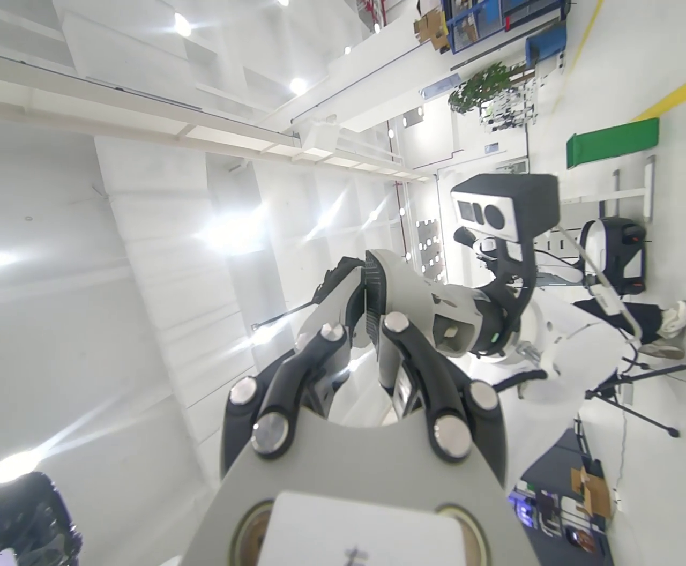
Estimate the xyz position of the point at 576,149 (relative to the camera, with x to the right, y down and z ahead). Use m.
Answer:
(1.647, -0.887, 1.845)

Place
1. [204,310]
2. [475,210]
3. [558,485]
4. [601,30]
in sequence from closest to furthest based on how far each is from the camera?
[475,210] < [601,30] < [558,485] < [204,310]

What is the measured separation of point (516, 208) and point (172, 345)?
5996mm

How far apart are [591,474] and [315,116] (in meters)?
8.009

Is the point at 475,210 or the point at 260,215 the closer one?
the point at 475,210

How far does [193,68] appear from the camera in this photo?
4524mm

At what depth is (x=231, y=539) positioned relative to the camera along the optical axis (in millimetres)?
45

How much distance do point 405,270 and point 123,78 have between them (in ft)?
20.008

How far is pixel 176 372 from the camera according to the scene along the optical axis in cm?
457.3

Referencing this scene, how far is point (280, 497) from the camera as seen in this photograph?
0.049 m

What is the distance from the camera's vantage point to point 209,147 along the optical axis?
15.656 feet

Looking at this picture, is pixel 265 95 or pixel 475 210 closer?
pixel 475 210

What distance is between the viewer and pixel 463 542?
0.144 ft

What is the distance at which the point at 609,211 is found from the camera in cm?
235.9

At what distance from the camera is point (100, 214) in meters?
4.071

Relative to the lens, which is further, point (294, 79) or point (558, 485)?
point (294, 79)

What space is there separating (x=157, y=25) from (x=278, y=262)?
458.7 cm

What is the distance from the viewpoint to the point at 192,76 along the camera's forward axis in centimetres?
446.2

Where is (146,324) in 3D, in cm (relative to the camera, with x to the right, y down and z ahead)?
(-407.4, 110.9, 447.4)

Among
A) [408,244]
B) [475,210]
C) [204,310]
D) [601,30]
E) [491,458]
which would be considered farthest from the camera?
[408,244]

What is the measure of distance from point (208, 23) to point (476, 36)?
15.674ft

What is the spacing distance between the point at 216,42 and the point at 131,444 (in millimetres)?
7231

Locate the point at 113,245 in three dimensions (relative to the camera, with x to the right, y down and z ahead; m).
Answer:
(-4.360, -0.332, 4.173)
